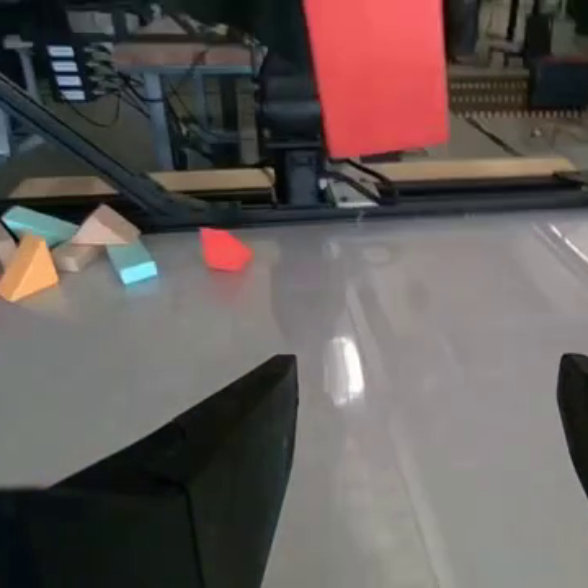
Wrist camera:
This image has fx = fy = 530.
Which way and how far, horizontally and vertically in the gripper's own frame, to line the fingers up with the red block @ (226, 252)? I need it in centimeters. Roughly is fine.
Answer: 14 to the left, then 8 down
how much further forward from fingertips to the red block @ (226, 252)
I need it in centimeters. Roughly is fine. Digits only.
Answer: 37
